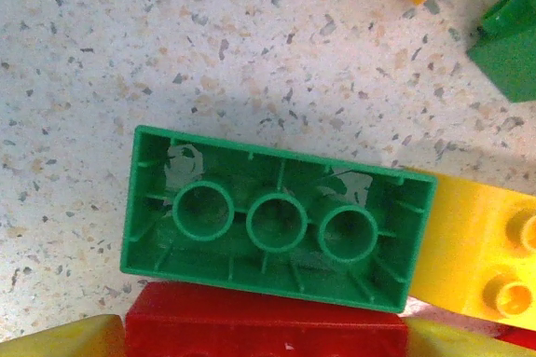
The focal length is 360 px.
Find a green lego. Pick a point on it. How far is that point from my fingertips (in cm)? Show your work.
Where the fingertips would meet: at (256, 336), depth ≈ 9.3 cm
Green lego: at (263, 240), depth ≈ 8.1 cm
Forward = object depth - fingertip depth = 8.1 - 9.3 = -1.2 cm
Right of the fingertips ≈ 0.1 cm
Down from the fingertips ≈ -2.6 cm
Distance = √(forward² + right² + down²) = √((-1.2)² + 0.1² + (-2.6)²) = 2.9 cm
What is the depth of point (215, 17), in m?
0.091
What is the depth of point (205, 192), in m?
0.091
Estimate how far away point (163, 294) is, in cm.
9.3
